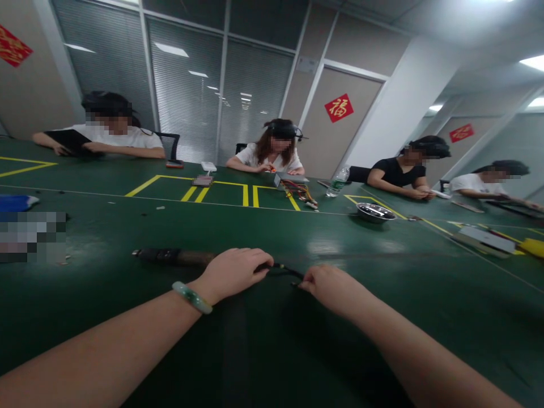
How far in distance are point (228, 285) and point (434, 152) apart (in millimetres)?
1621

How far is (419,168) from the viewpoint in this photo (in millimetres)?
1400

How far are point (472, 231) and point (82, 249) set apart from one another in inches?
50.91

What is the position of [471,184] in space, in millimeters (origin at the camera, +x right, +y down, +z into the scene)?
(2064, -277, 1838)

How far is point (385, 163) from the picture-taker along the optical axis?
53.27 inches

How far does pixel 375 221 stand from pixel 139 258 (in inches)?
31.28

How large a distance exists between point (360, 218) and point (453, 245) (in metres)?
0.370

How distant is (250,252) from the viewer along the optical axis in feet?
1.086

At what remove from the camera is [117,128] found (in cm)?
104.3

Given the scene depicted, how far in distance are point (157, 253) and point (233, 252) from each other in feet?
0.498

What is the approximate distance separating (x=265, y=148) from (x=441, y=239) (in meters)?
1.055

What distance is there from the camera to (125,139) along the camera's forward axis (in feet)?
3.557

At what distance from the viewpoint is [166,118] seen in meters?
2.678

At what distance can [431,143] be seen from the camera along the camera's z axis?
117.5 cm

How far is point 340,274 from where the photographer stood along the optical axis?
287 millimetres

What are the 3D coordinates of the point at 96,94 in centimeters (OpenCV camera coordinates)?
(-93.7, -78.2, 91.2)

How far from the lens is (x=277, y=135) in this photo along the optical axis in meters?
1.045

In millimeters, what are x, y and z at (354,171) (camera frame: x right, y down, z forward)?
(1149, -598, 2452)
